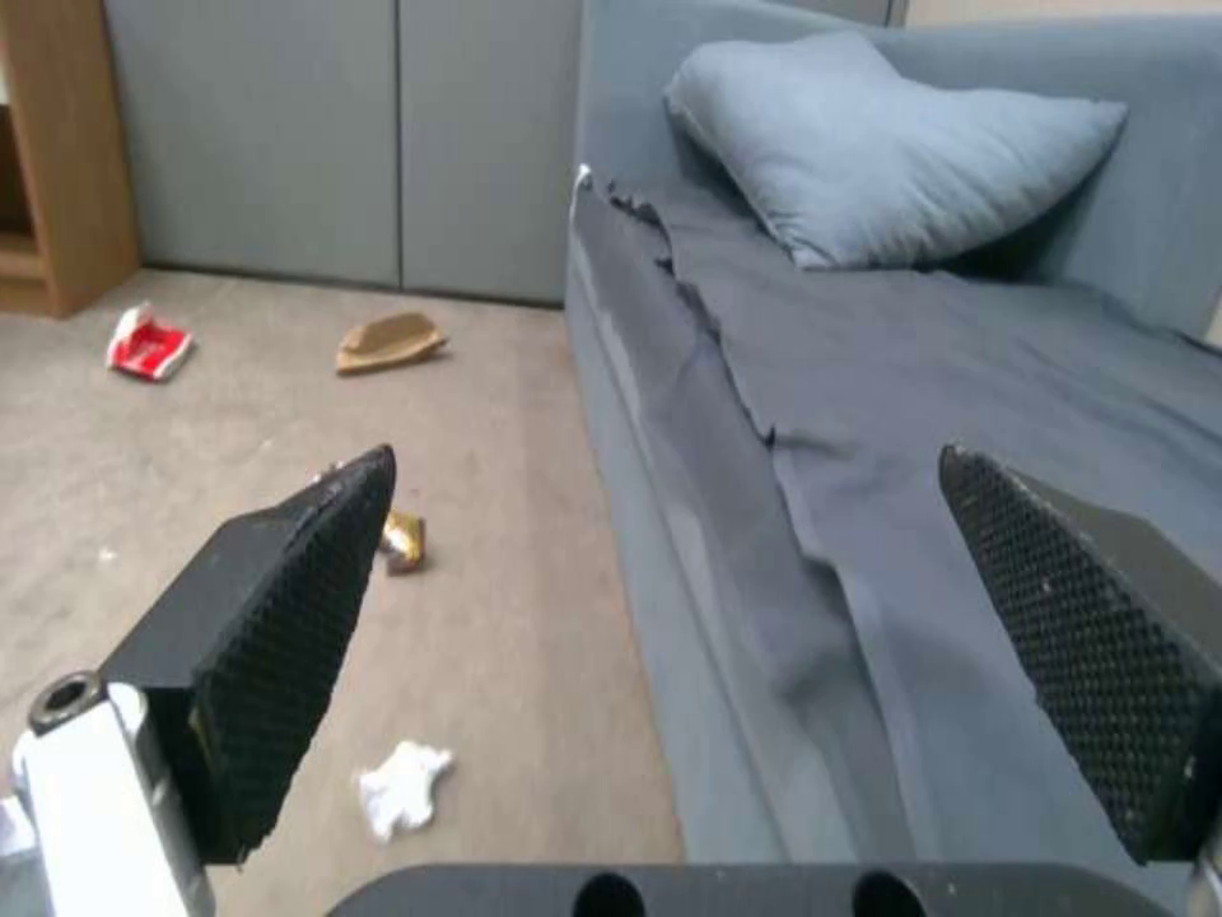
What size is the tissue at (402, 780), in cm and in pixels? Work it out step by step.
Actual span ≈ 6.3 cm
Endpoints: (386, 758), (432, 819)
Span in pixels = √((432 − 386)² + (819 − 758)²) = 76 px
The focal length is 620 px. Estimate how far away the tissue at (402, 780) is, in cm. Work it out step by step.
Depth = focal length × actual span ÷ span in pixels = 620 × 6.3 ÷ 76 = 51.4 cm
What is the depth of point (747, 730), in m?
0.35
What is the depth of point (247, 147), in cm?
135.3
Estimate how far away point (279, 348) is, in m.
1.19
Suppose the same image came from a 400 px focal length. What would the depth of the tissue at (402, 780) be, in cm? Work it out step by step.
Depth = focal length × actual span ÷ span in pixels = 400 × 6.3 ÷ 76 = 33.2 cm
